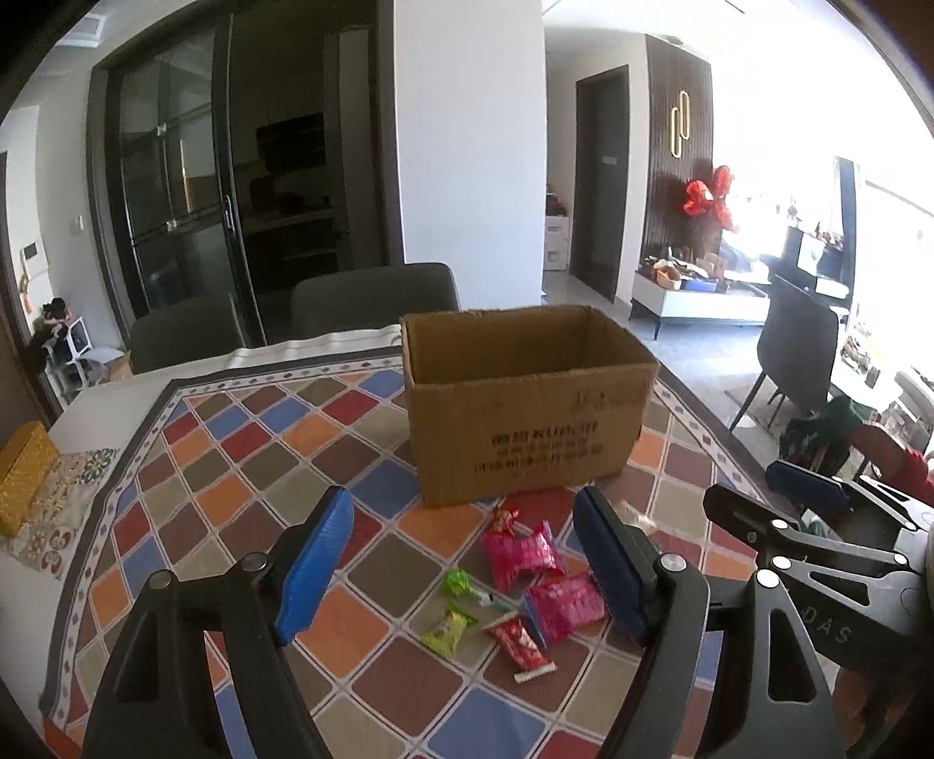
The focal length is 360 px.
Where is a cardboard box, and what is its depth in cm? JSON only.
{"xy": [523, 399], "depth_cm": 29.0}
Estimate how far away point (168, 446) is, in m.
0.430
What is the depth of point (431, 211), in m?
1.274
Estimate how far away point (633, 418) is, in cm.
32.7
